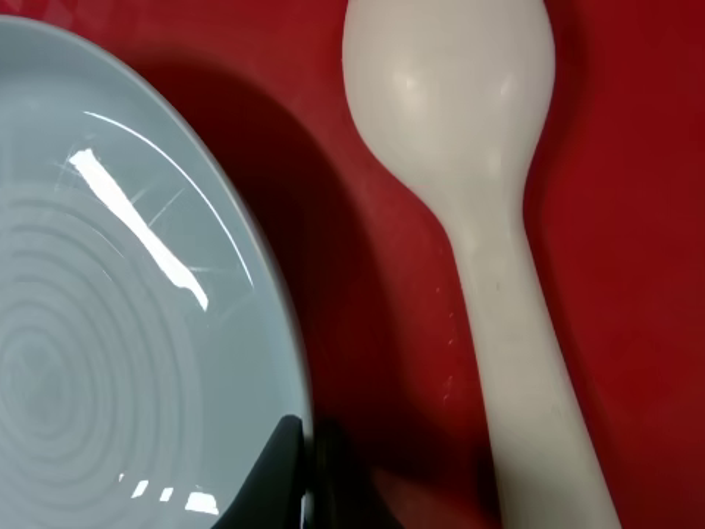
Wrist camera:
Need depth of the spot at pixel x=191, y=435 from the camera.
11.2 cm

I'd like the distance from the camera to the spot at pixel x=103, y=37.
12.1 cm

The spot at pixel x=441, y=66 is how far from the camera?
8.1 cm

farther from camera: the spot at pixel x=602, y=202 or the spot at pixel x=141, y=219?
the spot at pixel x=141, y=219

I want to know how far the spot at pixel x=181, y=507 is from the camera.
11.4 cm

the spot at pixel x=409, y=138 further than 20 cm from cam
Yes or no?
no

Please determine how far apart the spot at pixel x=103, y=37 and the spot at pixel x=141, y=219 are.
5.3 cm

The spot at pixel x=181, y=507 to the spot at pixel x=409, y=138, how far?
10.1 cm

